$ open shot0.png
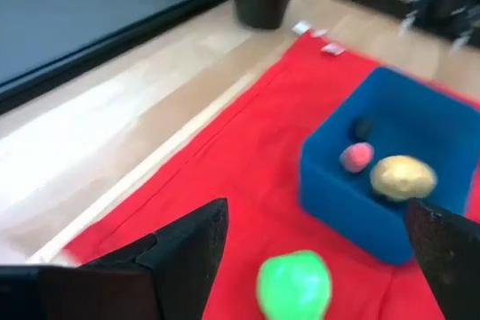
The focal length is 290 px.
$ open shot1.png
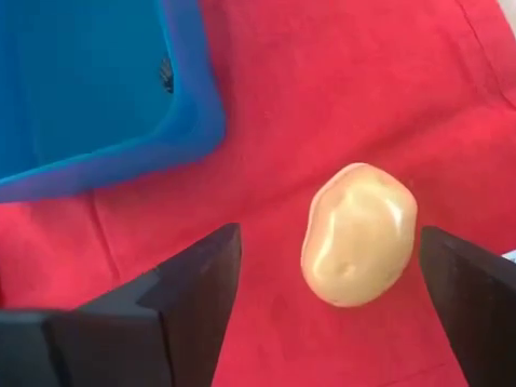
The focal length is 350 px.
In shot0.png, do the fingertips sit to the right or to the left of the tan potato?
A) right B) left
B

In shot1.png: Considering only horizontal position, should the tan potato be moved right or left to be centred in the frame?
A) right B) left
B

